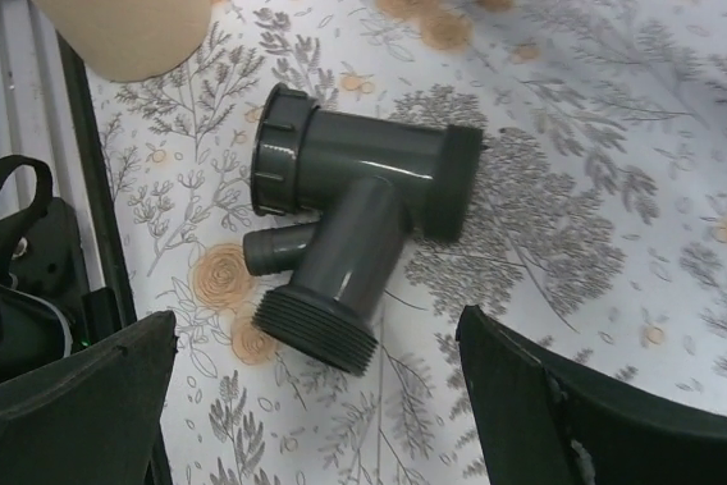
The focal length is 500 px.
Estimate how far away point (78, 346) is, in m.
0.275
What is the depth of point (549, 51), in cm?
29.5
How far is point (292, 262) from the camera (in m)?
0.240
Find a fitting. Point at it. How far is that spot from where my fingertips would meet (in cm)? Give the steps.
Where the fingertips would meet: pixel (317, 323), depth ≈ 14.9 cm
Fitting: pixel (319, 314), depth ≈ 21.1 cm
Forward = object depth - fingertip depth = 21.1 - 14.9 = 6.2 cm
Right of the fingertips ≈ 0.0 cm
Down from the fingertips ≈ 0.4 cm
Total distance = √(forward² + right² + down²) = √(6.2² + 0.0² + 0.4²) = 6.2 cm
